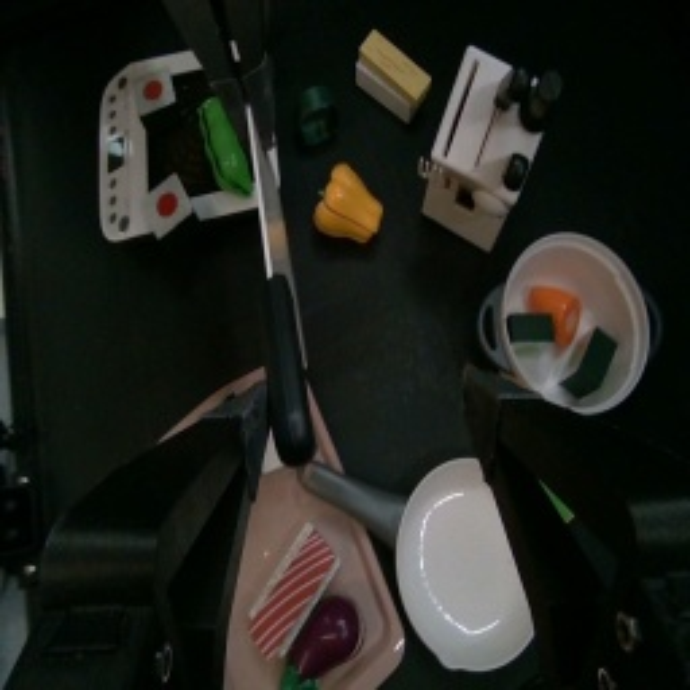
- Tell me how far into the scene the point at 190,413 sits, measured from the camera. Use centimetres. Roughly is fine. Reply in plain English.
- In this image, the depth of the point at 190,413 is roughly 40 centimetres.
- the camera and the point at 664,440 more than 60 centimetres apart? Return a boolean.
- false
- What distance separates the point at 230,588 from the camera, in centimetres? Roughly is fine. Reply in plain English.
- From the lens, the point at 230,588 is about 11 centimetres away.
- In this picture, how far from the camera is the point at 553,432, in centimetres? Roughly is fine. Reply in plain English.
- The distance between the lens and the point at 553,432 is 10 centimetres.
